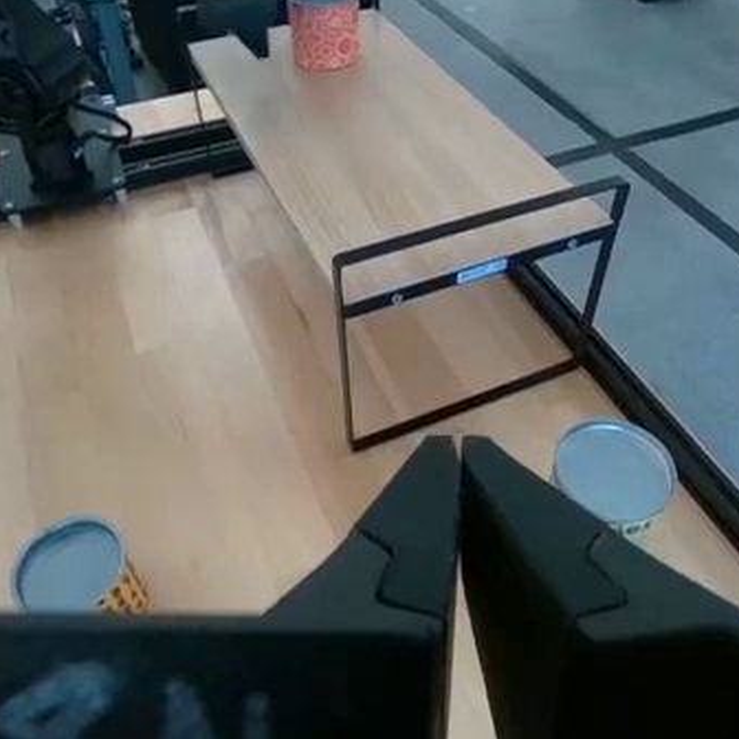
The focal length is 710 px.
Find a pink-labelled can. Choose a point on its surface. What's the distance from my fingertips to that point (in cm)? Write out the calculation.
Where the fingertips would meet: at (451, 467), depth ≈ 10.9 cm
Pink-labelled can: at (322, 25), depth ≈ 61.8 cm
Ahead = object depth - fingertip depth = 61.8 - 10.9 = 50.9 cm
Right of the fingertips ≈ -6.4 cm
Down from the fingertips ≈ -30.1 cm
Total distance = sqrt(ahead^2 + right^2 + down^2) = sqrt(50.9^2 + (-6.4)^2 + (-30.1)^2) = 59.5 cm
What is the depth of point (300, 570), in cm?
46.3
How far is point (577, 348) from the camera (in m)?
0.581
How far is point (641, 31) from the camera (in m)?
3.099
